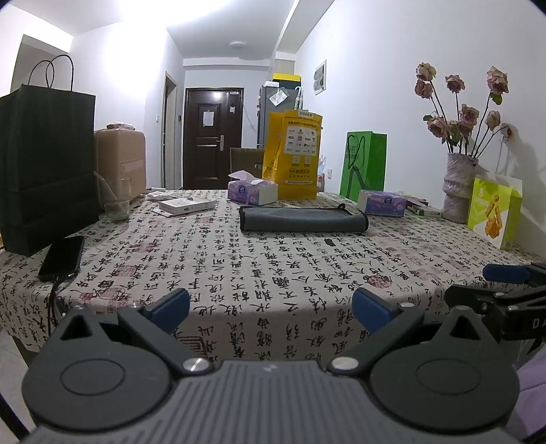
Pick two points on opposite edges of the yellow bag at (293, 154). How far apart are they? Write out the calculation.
Physical span ≈ 19.0 cm
Edge pixels: (264, 152), (318, 156)
Span in pixels = sqrt((318 - 264)^2 + (156 - 152)^2) = 54 px
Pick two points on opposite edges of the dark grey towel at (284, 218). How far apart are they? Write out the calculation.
Physical span ≈ 28.3 cm
Edge pixels: (240, 218), (367, 218)
Span in pixels = 367 - 240 = 127 px
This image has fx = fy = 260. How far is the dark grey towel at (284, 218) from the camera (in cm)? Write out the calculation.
Distance from the camera = focal length * physical span / span in pixels = 260 * 28.3 / 127 = 57.9 cm
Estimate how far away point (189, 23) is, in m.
2.50
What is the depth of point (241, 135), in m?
4.65
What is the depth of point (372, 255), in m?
0.43
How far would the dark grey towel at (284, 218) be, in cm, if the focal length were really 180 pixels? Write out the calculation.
Distance from the camera = focal length * physical span / span in pixels = 180 * 28.3 / 127 = 40.1 cm
